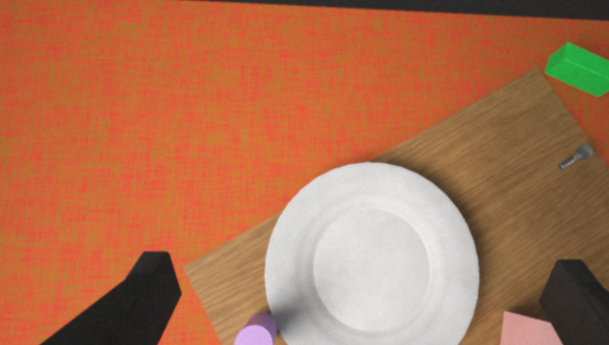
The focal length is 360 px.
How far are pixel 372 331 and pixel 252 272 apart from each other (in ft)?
0.357

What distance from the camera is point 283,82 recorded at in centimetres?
34.2

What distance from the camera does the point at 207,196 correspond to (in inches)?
12.49

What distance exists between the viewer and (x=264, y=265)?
302 mm

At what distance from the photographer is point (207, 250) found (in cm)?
30.7

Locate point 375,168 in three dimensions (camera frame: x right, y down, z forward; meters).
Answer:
(0.062, -0.004, 0.306)

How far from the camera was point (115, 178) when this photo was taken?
31.9 centimetres

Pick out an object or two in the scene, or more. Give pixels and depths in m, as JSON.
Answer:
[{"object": "cylinder", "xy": [256, 339], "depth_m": 0.239}, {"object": "bolt", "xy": [579, 154], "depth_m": 0.319}, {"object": "plate", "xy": [371, 276], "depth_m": 0.298}]

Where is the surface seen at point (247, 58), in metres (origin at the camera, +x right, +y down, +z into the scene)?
(-0.053, -0.108, 0.347)

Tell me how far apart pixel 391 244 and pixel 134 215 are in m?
0.215

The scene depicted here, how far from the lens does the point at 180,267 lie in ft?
0.998

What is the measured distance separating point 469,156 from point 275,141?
0.182 meters

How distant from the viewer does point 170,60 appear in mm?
344

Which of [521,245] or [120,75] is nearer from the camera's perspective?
[521,245]

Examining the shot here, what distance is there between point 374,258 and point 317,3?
4.069ft

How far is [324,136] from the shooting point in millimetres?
331
